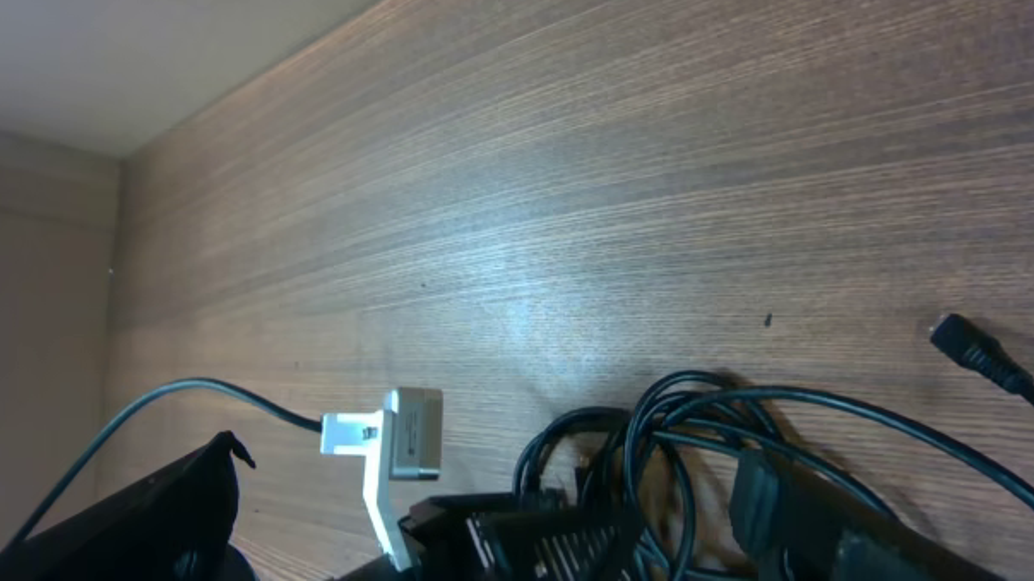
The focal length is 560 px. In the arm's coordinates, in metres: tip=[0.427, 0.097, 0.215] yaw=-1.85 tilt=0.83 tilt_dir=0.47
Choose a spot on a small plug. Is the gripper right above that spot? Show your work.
Small plug: at (971, 348)
Spot straight below the gripper: (763, 398)
Gap right in the image ≈ 0.079 m
Gap up in the image ≈ 0.024 m
Image right, in the arm's axes = (cos(yaw), sin(yaw)) = (cos(-1.85), sin(-1.85)) = (-0.276, -0.961)
Image up, in the arm's axes = (-sin(yaw), cos(yaw)) = (0.961, -0.276)
Move = gap right · image right + gap up · image up = 0.079 · (-0.276, -0.961) + 0.024 · (0.961, -0.276) = (0.001, -0.083) m
New position = tip + move = (0.427, 0.097) + (0.001, -0.083) = (0.428, 0.014) m
Distance to move = √(0.001² + (-0.083)²) = 0.083 m
Lined up (within 0.02 m)? 0.083 ≥ 0.02, so no
